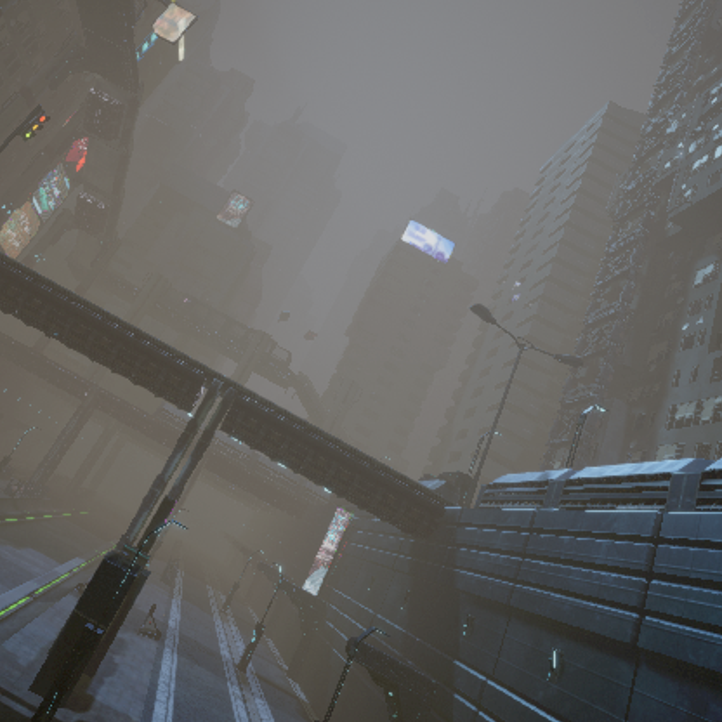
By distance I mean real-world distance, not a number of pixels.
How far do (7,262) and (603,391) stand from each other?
41.7 meters

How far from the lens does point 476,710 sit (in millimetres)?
20362

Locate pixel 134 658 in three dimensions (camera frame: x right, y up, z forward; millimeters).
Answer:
(-9562, -12207, 23650)

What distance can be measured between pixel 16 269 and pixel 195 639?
23.1m

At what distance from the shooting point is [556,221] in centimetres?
7890

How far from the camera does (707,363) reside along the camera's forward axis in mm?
40306

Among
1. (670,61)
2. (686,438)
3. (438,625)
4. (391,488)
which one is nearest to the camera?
(438,625)

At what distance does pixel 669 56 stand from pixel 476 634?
226 feet

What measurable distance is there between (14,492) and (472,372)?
57.1m

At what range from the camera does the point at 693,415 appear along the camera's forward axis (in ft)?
129

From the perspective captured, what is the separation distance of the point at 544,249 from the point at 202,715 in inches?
2762

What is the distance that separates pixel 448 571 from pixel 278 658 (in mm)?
22537

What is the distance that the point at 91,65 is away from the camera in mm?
50357

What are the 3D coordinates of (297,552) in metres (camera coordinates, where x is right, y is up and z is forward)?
(-6.67, -18.54, 56.94)

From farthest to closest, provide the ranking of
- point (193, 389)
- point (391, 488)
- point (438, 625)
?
1. point (391, 488)
2. point (193, 389)
3. point (438, 625)

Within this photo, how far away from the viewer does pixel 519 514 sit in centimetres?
2343

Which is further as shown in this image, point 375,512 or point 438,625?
point 375,512

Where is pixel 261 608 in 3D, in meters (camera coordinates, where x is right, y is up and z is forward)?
(-10.74, -25.08, 59.68)

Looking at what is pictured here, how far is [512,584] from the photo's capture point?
2180 centimetres

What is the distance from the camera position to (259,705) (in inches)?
1097

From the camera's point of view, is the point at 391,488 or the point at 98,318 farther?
the point at 391,488

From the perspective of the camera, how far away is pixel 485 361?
77629 millimetres

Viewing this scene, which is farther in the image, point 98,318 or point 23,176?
point 23,176
